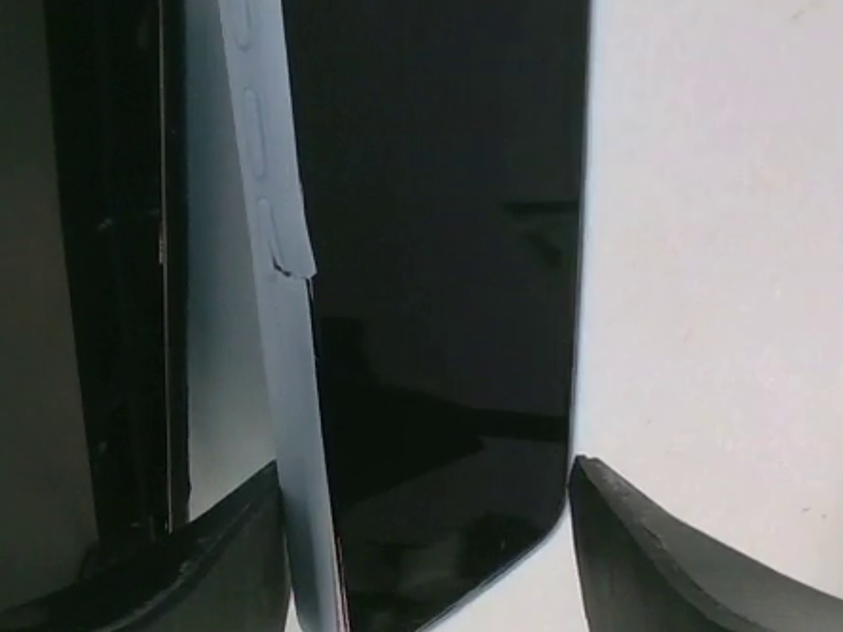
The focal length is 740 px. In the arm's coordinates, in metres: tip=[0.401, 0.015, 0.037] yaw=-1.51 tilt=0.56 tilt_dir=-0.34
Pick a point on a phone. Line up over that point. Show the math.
Phone: at (405, 59)
Spot straight below the gripper: (437, 471)
Error right in the image ≈ -0.005 m
Error up in the image ≈ 0.076 m
Image right, in the arm's axes = (cos(yaw), sin(yaw)) = (cos(-1.51), sin(-1.51)) = (0.061, -0.998)
Image up, in the arm's axes = (-sin(yaw), cos(yaw)) = (0.998, 0.061)
Move = error right · image right + error up · image up = -0.005 · (0.061, -0.998) + 0.076 · (0.998, 0.061) = (0.076, 0.010) m
Target = tip + move = (0.401, 0.015) + (0.076, 0.010) = (0.477, 0.025) m
Length of the move = √(0.076² + 0.010²) = 0.077 m
Lined up to begin with (within 0.02 m)? 0.077 ≥ 0.02, so no
